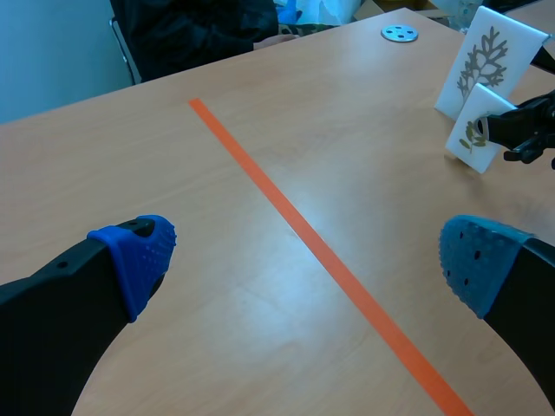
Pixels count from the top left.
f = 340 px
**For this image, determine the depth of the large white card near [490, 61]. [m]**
0.447 m

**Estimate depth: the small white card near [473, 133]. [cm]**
42.2 cm

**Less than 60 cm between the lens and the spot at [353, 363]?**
Yes

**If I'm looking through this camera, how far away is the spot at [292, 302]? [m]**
0.333 m

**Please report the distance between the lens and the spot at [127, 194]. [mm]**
417 mm

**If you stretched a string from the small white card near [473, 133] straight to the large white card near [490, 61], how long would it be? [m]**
0.111 m

